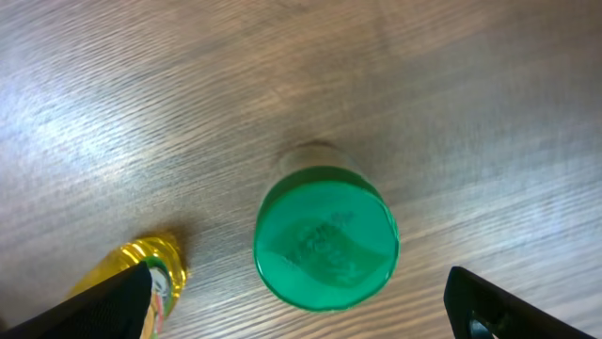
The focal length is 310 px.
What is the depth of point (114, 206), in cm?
21.8
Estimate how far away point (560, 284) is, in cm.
23.9
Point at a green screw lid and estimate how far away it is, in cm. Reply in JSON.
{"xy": [326, 250], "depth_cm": 13.6}
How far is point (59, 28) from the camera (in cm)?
18.7
